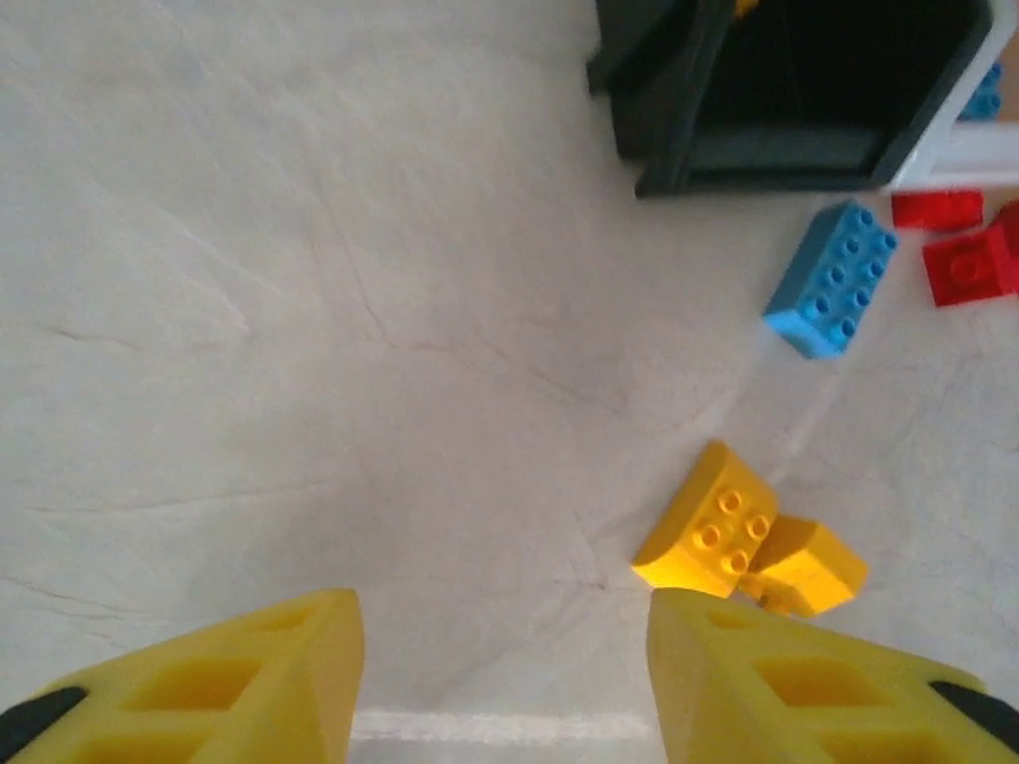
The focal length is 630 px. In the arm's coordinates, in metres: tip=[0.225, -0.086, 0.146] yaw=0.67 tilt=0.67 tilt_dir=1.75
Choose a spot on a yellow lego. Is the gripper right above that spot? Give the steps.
Yellow lego: at (712, 529)
Going straight down, the gripper lands at: (372, 531)
Error right in the image ≈ 0.121 m
Error up in the image ≈ -0.002 m
Image right, in the arm's axes = (cos(yaw), sin(yaw)) = (cos(0.67), sin(0.67)) = (0.784, 0.621)
Image up, in the arm's axes = (-sin(yaw), cos(yaw)) = (-0.621, 0.784)
Move = error right * image right + error up * image up = 0.121 * (0.784, 0.621) + (-0.002) * (-0.621, 0.784) = (0.096, 0.074) m
Target = tip + move = (0.225, -0.086) + (0.096, 0.074) = (0.321, -0.012) m
Distance to move = sqrt(0.096^2 + 0.074^2) = 0.121 m
Lined up (within 0.02 m)? 0.121 >= 0.02, so no
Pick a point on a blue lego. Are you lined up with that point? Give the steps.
Blue lego: at (822, 298)
Going straight down, the gripper lands at: (372, 531)
Error right in the image ≈ 0.177 m
Error up in the image ≈ 0.088 m
Image right, in the arm's axes = (cos(yaw), sin(yaw)) = (cos(0.67), sin(0.67)) = (0.784, 0.621)
Image up, in the arm's axes = (-sin(yaw), cos(yaw)) = (-0.621, 0.784)
Move = error right * image right + error up * image up = 0.177 * (0.784, 0.621) + 0.088 * (-0.621, 0.784) = (0.084, 0.179) m
Target = tip + move = (0.225, -0.086) + (0.084, 0.179) = (0.309, 0.093) m
Distance to move = sqrt(0.084^2 + 0.179^2) = 0.198 m
Lined up (within 0.02 m)? 0.198 >= 0.02, so no
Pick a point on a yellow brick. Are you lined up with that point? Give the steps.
Yellow brick: at (804, 572)
Going straight down, the gripper lands at: (372, 531)
Error right in the image ≈ 0.159 m
Error up in the image ≈ -0.020 m
Image right, in the arm's axes = (cos(yaw), sin(yaw)) = (cos(0.67), sin(0.67)) = (0.784, 0.621)
Image up, in the arm's axes = (-sin(yaw), cos(yaw)) = (-0.621, 0.784)
Move = error right * image right + error up * image up = 0.159 * (0.784, 0.621) + (-0.020) * (-0.621, 0.784) = (0.137, 0.083) m
Target = tip + move = (0.225, -0.086) + (0.137, 0.083) = (0.362, -0.003) m
Distance to move = sqrt(0.137^2 + 0.083^2) = 0.160 m
Lined up (within 0.02 m)? 0.160 >= 0.02, so no
